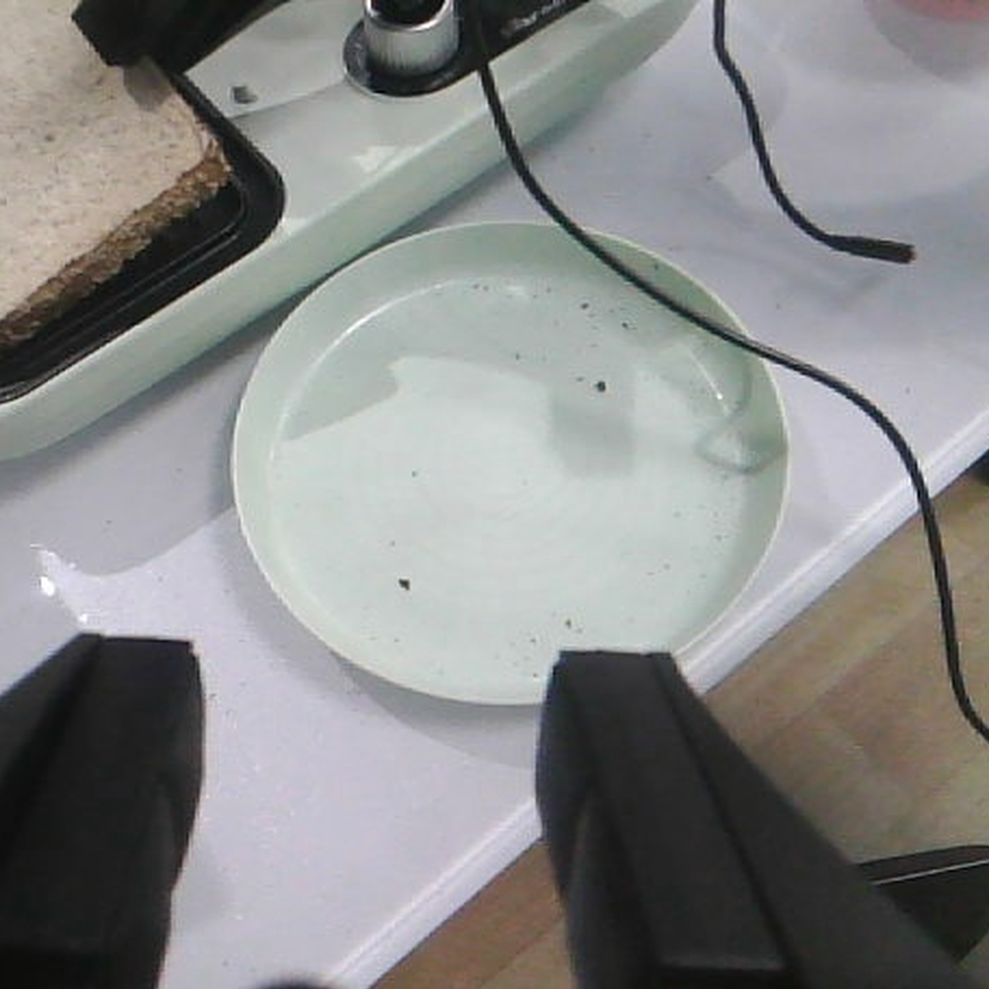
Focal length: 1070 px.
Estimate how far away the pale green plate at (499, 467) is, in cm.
37.2
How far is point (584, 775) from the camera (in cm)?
9.6
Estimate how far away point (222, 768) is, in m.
0.34
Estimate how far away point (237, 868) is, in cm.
32.8
